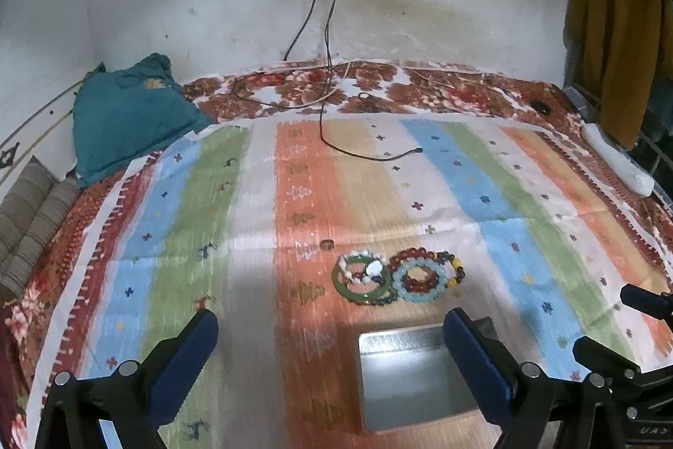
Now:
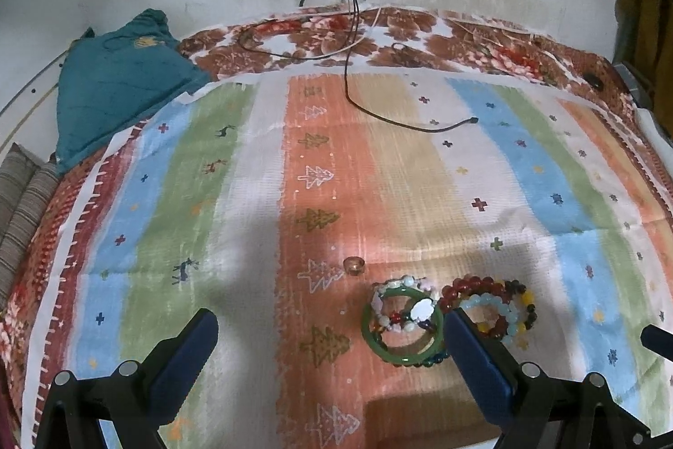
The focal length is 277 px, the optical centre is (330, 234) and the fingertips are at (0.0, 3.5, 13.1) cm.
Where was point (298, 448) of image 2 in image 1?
[291, 360]
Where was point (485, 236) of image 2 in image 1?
[421, 225]
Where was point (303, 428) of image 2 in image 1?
[294, 345]
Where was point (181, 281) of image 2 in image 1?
[203, 259]
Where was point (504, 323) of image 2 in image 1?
[436, 276]
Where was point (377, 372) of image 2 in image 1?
[345, 308]
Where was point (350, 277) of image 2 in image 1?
[324, 251]
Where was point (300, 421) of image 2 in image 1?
[292, 340]
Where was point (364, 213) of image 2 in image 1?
[333, 213]
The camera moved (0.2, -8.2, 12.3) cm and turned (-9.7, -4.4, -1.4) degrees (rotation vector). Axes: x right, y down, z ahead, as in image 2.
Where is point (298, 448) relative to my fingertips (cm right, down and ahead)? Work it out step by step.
Match in image 1: (291, 360)
Lens distortion: too large to triangulate
Estimated depth ≈ 16.9 cm
Right of the camera ≈ -2.5 cm
Down from the camera ≈ 16.8 cm
From the fingertips = (right, down, depth) - fingertips = (-2.5, 16.8, 16.9) - (0.0, 3.5, 13.1) = (-2.5, 13.3, 3.8) cm
Between the fingers? no
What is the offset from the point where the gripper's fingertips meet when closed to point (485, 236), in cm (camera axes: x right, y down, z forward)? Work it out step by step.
Match in image 1: (421, 225)
Lens distortion: noticeable, but triangulation still works here
Corrected for the turn = (421, 225) rotated by (9.7, 4.4, 1.4) degrees = (448, 179)
Shift in y = 179 - 236 = -57 px
Pixels from centre = 179 - 234 = -55 px
Depth = (focal length · move down - pixels from centre · move ahead) / shift = (277 · (-8.2) - (-55) · 12.3) / (-57) = (-2271.4 - (-676.5)) / (-57) = -1594.9 / (-57) = 28.0 cm
Right of the camera ≈ 17.6 cm
Down from the camera ≈ 0.2 cm
From the fingertips = (right, down, depth) - fingertips = (17.6, 0.2, 28.0) - (0.0, 3.5, 13.1) = (17.6, -3.3, 14.9) cm
Between the fingers? no
